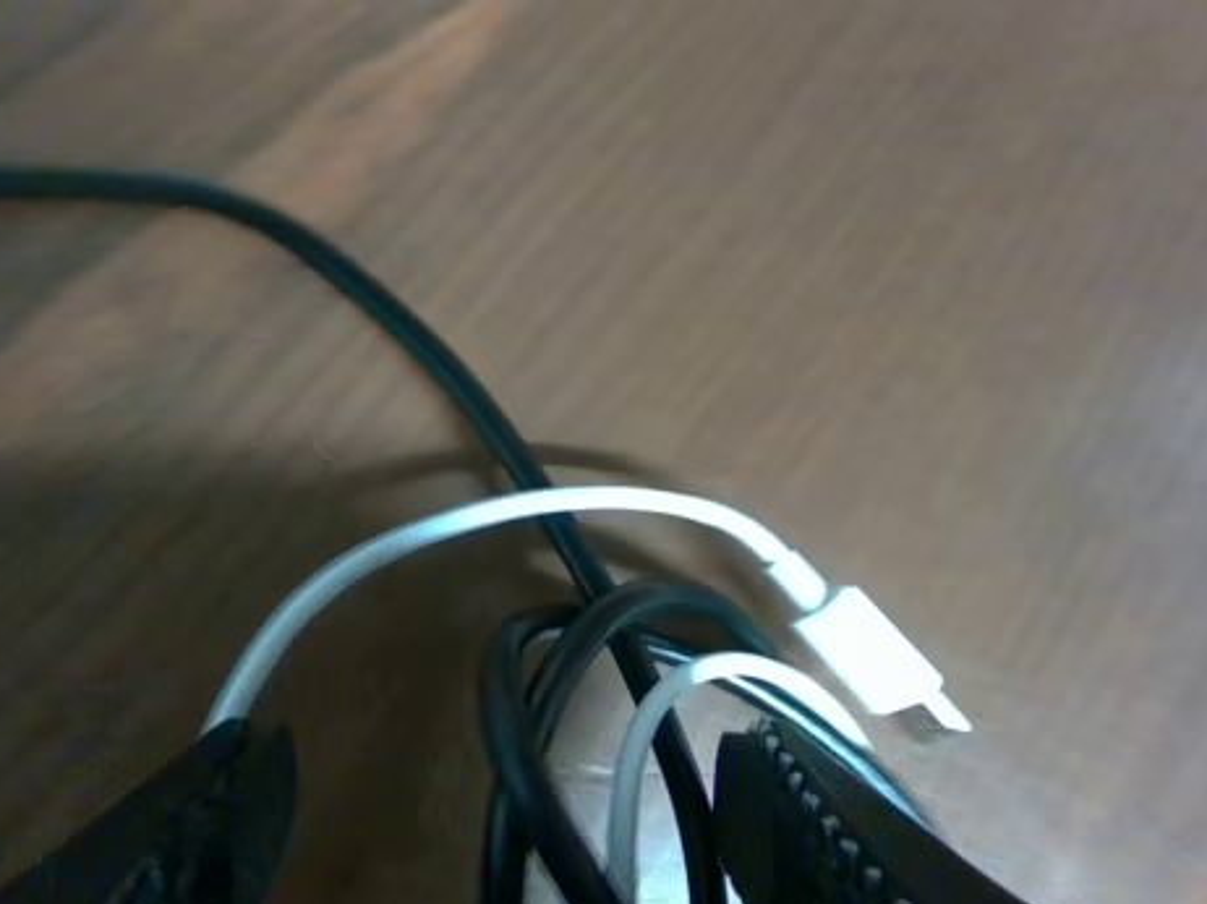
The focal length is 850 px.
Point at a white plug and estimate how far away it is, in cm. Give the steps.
Position in the image: (847, 628)
Edges: (860, 696), (913, 646)
Apparent size = √((913 − 860)² + (696 − 646)²) = 73 px
Actual size ≈ 1.2 cm
Distance from the camera = focal length × actual size ÷ apparent size = 850 × 1.2 ÷ 73 = 14.0 cm
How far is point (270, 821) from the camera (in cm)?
10.0
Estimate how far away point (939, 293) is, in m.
0.15
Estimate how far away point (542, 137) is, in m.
0.14
